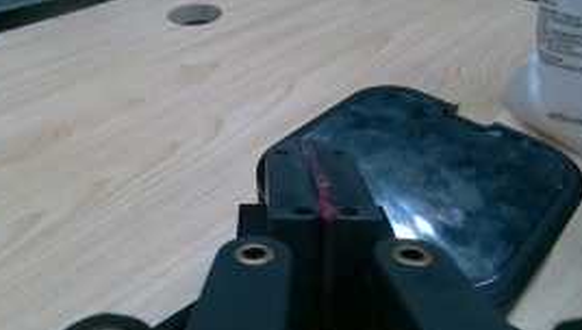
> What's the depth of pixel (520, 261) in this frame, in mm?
about 102 mm
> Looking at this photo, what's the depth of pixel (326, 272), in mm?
about 80 mm
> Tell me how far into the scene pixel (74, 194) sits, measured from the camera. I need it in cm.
about 24.3 cm
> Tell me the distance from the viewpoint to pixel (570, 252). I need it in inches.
about 8.9 in
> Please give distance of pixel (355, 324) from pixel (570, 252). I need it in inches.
about 7.3 in
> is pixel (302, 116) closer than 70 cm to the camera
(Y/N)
Y
